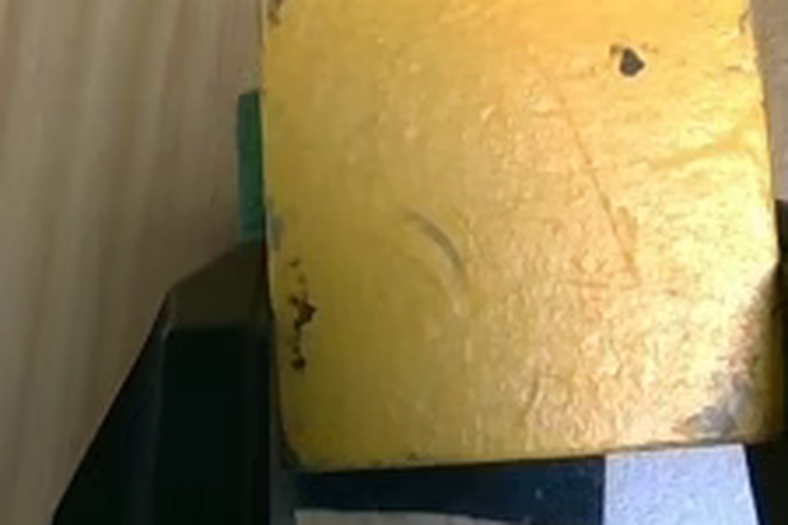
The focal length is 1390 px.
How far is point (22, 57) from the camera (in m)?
0.241
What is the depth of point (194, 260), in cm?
23.2
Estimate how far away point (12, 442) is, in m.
0.227
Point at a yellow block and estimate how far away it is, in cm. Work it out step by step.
Position in the image: (513, 127)
Opposite edges: (270, 212), (770, 182)
Apparent size = √((770 − 270)² + (212 − 182)²) = 501 px
Real size ≈ 4.0 cm
Distance = focal length × real size ÷ apparent size = 1390 × 4.0 ÷ 501 = 11.1 cm
